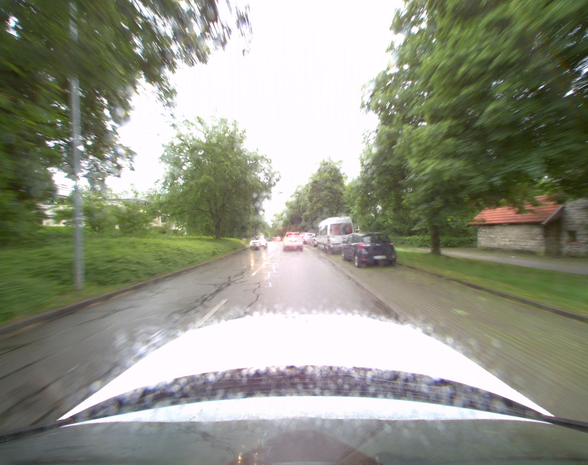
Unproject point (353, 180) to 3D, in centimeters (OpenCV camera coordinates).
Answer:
(339, -307, 1354)

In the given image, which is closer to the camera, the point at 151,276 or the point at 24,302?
the point at 24,302

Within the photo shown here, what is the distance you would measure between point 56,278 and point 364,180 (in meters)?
13.6

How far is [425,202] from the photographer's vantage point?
6875 millimetres

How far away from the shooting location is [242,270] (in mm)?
9388

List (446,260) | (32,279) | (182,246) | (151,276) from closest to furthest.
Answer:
1. (32,279)
2. (151,276)
3. (446,260)
4. (182,246)

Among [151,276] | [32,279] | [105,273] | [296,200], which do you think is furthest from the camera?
[296,200]

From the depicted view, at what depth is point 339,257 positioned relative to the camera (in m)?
13.4

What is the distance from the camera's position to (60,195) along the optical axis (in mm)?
10374

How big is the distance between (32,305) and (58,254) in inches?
128

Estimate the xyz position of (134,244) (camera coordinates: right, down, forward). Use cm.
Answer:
(-737, 61, 992)

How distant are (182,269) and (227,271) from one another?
2213 millimetres

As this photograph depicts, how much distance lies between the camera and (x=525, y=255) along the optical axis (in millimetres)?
16054

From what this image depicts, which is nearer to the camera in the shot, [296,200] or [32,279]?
[32,279]

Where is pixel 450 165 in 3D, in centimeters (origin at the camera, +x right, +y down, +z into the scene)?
(402, -170, 579)

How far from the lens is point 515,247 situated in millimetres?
17629

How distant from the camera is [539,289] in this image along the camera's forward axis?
4742 mm

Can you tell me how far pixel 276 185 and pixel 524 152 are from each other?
18.5 metres

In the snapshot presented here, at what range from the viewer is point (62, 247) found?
800 cm

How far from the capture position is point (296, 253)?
1655 centimetres

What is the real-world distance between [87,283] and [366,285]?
7.92 meters

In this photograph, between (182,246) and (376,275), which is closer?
(376,275)

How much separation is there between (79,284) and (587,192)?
14.4 metres
